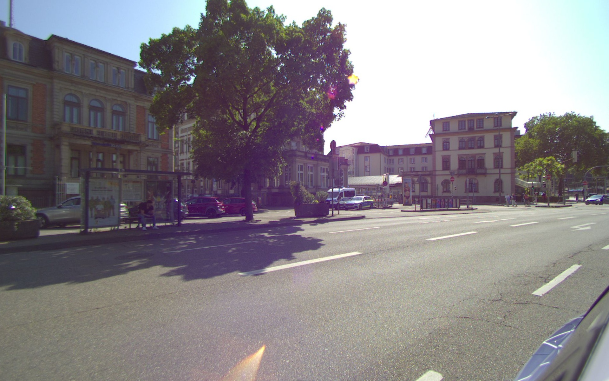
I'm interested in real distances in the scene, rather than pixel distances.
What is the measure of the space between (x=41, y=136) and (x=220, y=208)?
15.4m

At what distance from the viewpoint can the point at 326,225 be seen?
14436 millimetres

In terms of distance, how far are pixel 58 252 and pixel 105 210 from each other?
3.84m

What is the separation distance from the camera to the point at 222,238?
10.5 m

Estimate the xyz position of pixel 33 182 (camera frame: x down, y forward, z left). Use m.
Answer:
(-0.34, 24.13, 20.43)

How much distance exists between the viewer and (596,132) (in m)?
64.5

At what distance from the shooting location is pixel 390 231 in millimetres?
11671

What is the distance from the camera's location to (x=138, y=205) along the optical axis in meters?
12.9

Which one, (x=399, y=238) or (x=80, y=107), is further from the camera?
(x=80, y=107)

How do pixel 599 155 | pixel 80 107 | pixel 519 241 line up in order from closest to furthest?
pixel 519 241 < pixel 80 107 < pixel 599 155

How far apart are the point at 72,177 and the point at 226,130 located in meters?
16.2

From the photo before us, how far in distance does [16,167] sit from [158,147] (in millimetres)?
11214

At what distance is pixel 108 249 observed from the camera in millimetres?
8884

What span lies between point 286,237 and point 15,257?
7.25 meters

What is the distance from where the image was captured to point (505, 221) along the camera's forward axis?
15241mm

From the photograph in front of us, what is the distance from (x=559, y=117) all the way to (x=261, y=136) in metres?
81.5

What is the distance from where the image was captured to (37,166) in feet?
79.8

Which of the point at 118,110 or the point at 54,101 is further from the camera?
the point at 118,110

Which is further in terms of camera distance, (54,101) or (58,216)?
(54,101)

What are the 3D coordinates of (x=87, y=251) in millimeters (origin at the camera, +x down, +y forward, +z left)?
(1685, 8553, 5788)

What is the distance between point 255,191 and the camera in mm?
40692

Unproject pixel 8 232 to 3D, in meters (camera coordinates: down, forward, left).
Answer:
(1.36, 9.83, 9.11)

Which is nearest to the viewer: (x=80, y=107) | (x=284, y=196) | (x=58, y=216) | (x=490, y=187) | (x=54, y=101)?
(x=58, y=216)
